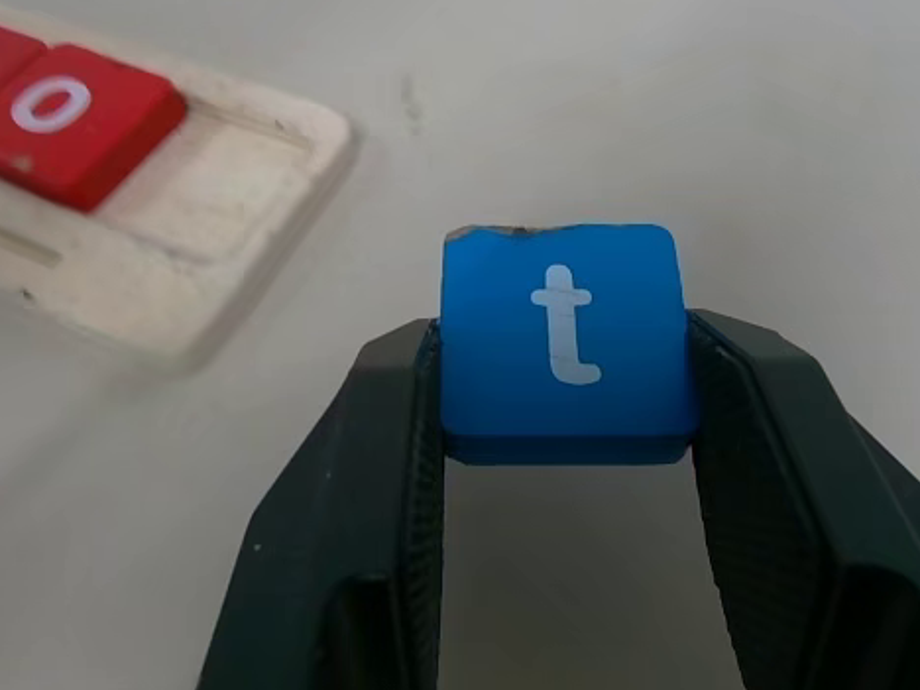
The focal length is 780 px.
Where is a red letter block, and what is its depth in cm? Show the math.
Pixel: (73, 124)
Edge pixels: (12, 180), (127, 65)
Size in pixels = sqrt((127 - 12)^2 + (180 - 65)^2) = 163 px
Actual size ≈ 3.1 cm
Depth = focal length * actual size / size in pixels = 780 * 3.1 / 163 = 14.8 cm
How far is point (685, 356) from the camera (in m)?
0.092
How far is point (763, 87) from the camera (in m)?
0.155
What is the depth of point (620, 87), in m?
0.157
